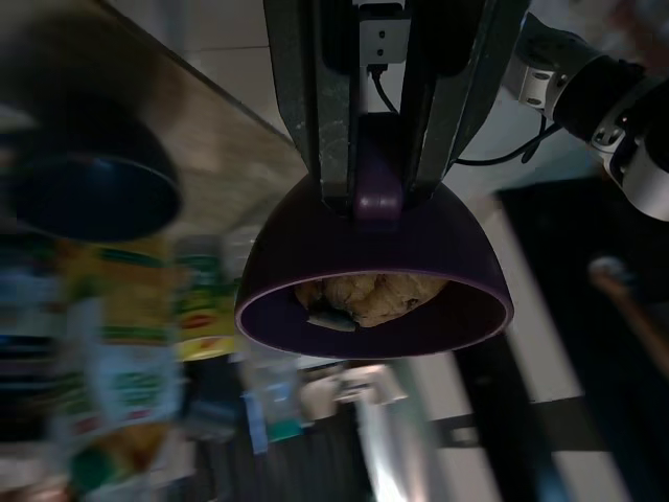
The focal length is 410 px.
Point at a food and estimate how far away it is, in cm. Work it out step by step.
Position in the image: (370, 300)
Edge pixels: (305, 308), (439, 291)
Span in the image = √((439 - 305)² + (308 - 291)²) = 135 px
Actual span ≈ 5.4 cm
Depth = focal length × actual span / span in the image = 410 × 5.4 / 135 = 16.4 cm
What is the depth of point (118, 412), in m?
0.29
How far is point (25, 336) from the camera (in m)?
0.33
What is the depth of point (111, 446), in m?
0.29
